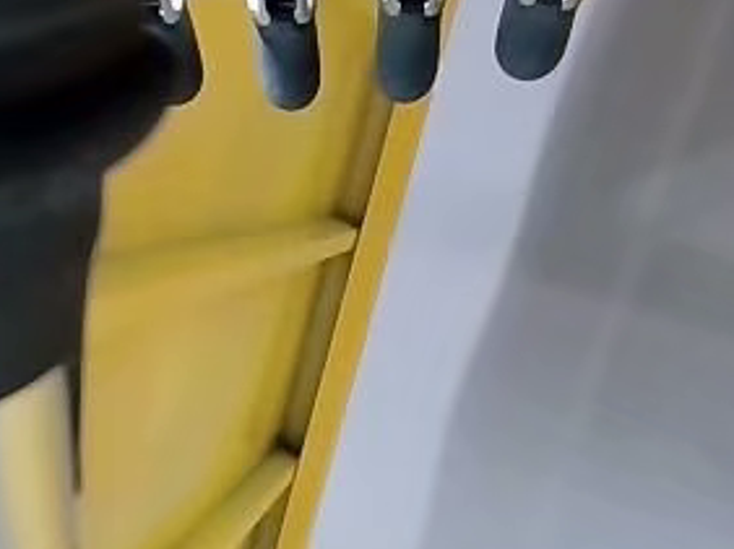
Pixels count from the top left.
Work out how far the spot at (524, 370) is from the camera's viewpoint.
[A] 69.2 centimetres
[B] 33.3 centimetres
A
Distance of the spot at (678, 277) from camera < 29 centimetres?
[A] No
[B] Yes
A
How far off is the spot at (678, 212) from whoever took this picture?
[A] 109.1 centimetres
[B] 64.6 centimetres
B
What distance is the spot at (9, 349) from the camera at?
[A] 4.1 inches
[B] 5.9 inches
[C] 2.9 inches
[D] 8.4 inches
C
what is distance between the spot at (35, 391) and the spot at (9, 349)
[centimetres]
0.7 centimetres
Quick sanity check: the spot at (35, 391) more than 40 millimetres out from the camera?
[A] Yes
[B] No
A
